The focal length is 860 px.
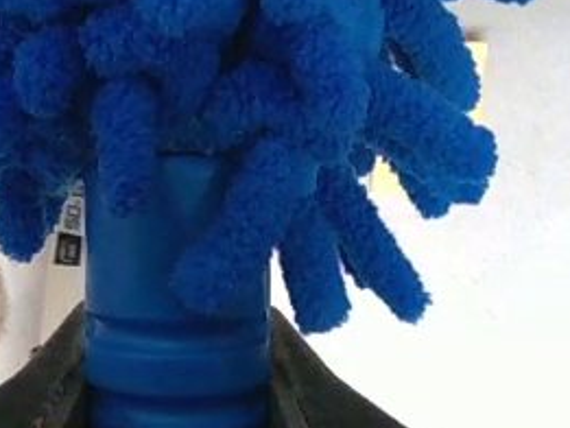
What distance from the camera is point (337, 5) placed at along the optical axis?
3.81 inches

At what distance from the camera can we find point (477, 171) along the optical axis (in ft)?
0.346

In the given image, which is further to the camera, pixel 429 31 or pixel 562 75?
pixel 562 75

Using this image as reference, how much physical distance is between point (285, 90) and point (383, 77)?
0.014 m

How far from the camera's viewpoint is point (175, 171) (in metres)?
0.100

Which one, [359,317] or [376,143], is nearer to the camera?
[376,143]

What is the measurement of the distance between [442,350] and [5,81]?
1.192 feet

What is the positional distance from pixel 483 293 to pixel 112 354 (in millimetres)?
353

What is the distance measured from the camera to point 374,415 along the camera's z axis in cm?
9.6

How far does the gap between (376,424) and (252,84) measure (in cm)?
3.9

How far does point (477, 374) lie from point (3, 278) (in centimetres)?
24.3

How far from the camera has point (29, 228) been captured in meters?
0.113

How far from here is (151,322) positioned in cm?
10.3

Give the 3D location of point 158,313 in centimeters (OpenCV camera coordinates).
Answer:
(-1.5, 1.2, 10.3)

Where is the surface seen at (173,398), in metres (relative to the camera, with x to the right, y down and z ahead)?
(-0.014, 0.022, 0.103)

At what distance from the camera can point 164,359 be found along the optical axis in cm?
10.3

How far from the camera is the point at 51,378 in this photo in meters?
0.104

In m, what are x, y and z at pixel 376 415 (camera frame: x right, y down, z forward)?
(0.010, 0.022, 0.096)

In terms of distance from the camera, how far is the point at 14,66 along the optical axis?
0.098 metres

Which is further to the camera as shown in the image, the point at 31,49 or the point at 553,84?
the point at 553,84

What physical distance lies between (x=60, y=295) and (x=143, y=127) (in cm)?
31.0
